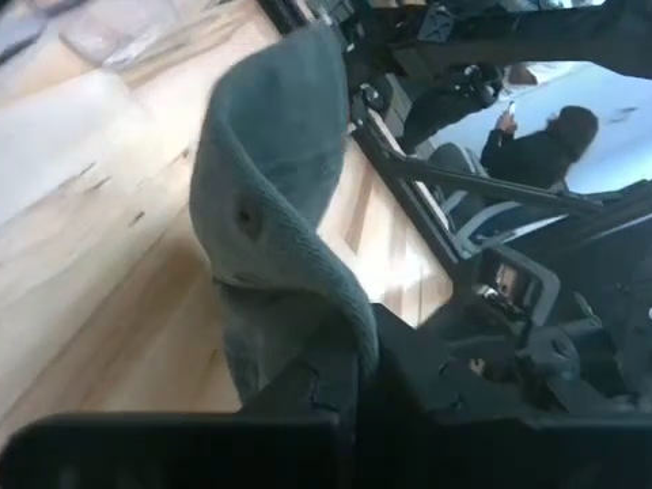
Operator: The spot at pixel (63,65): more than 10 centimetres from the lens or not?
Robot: yes
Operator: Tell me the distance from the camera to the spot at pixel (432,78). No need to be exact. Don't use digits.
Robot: fifty-four centimetres
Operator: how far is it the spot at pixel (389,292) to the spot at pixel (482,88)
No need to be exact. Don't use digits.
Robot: one hundred forty-six centimetres
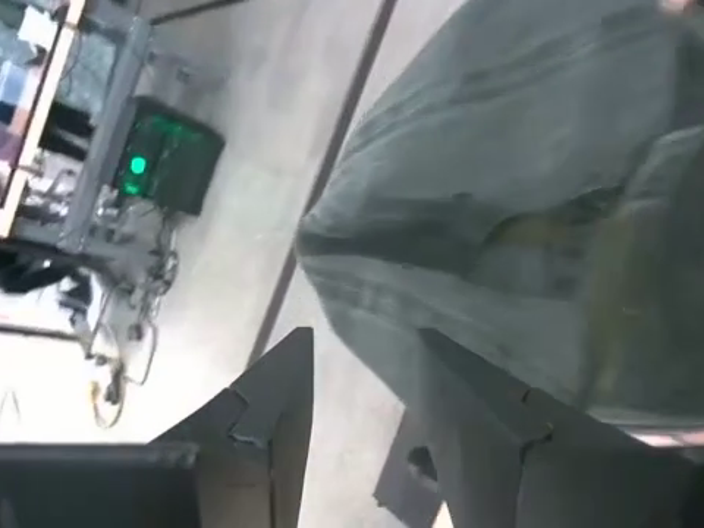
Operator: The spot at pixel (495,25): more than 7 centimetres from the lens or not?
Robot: yes
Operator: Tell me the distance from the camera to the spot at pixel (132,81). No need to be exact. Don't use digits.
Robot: two hundred forty-seven centimetres
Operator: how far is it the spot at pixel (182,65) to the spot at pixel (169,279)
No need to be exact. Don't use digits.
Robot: one hundred thirty centimetres
